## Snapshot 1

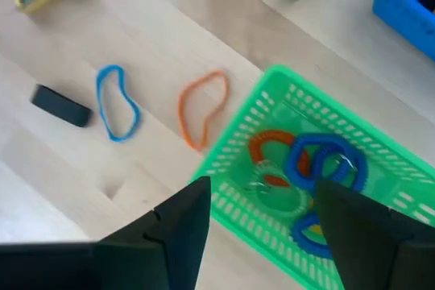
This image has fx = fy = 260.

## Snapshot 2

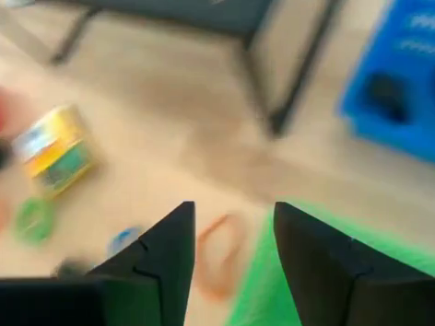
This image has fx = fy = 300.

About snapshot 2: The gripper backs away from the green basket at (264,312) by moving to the left.
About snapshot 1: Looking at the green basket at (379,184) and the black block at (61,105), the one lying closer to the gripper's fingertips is the green basket.
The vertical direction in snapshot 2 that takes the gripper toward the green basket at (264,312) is down.
